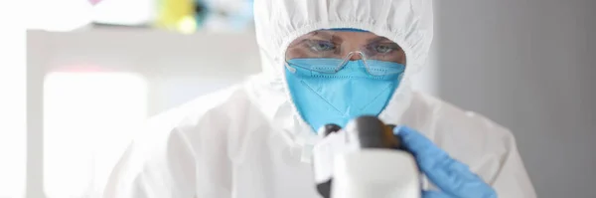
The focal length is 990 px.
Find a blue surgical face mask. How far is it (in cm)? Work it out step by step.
Position in the image: (341, 89)
Edge pixels: (290, 93), (398, 84)
Span in pixels = sqrt((398 - 290)^2 + (93 - 84)^2) = 108 px
Real span ≈ 12.5 cm
Distance = focal length * real span / span in pixels = 990 * 12.5 / 108 = 114.6 cm
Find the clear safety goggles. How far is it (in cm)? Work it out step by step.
Position in the image: (345, 52)
Edge pixels: (287, 50), (404, 55)
Span in pixels = sqrt((404 - 287)^2 + (55 - 50)^2) = 117 px
Real span ≈ 13.5 cm
Distance = focal length * real span / span in pixels = 990 * 13.5 / 117 = 114.2 cm
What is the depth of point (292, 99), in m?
1.164
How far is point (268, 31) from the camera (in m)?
1.164
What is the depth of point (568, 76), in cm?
133.3
